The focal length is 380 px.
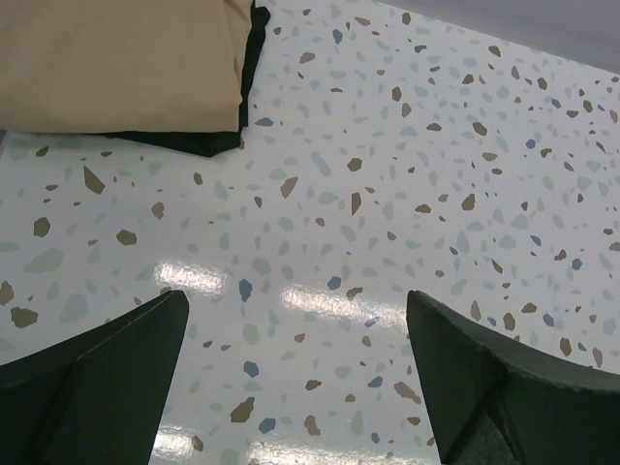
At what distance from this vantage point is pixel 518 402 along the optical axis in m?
0.069

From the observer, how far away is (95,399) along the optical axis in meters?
0.085

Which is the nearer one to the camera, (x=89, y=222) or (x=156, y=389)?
(x=156, y=389)

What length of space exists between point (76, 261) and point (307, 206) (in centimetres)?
22.6

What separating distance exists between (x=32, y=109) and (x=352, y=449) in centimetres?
41.3

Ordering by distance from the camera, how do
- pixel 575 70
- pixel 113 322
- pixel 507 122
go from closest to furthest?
1. pixel 113 322
2. pixel 507 122
3. pixel 575 70

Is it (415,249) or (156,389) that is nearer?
(156,389)

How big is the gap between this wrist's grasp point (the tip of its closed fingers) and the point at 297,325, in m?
0.227

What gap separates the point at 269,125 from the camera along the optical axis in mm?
415

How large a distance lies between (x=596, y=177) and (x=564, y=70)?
0.525ft

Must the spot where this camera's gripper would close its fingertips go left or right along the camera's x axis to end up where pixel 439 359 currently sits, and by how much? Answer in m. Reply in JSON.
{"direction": "right", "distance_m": 0.044}

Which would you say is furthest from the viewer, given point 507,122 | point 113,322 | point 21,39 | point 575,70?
point 575,70

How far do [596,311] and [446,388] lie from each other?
0.433 m

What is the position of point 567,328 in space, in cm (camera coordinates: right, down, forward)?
(28.0, 10.4, 41.6)

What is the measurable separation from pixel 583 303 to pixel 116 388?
49.0 centimetres

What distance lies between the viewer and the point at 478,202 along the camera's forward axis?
1.434 ft

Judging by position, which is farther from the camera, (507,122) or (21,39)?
(507,122)

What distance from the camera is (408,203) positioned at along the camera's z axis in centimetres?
42.0

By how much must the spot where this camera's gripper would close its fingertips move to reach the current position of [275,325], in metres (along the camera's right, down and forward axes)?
(-0.031, 0.062, 0.214)

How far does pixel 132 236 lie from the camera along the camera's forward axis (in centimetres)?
35.9

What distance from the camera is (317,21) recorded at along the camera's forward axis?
46.3 cm

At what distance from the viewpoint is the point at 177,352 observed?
13.9cm

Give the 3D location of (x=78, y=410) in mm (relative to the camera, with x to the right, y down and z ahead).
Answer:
(-50, 37, 79)

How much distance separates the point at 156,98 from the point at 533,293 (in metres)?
0.438

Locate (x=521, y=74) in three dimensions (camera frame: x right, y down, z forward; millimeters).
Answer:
(275, -217, 501)

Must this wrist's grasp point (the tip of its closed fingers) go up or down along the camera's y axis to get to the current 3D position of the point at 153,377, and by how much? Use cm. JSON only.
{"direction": "down", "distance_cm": 1.9}

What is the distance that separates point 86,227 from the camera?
0.354 meters
